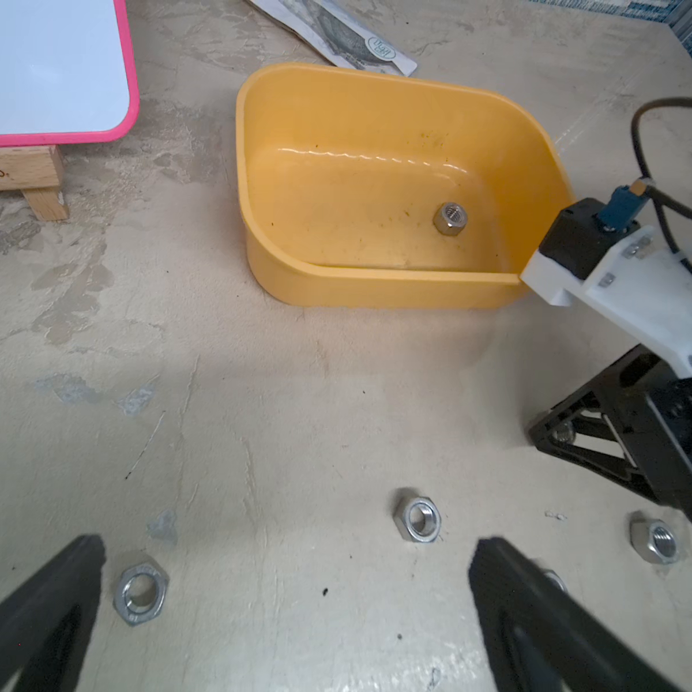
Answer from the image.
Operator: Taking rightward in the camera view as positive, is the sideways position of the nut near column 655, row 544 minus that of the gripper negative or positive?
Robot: Positive
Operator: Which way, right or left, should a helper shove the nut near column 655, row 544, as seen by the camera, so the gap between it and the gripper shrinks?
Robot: Left
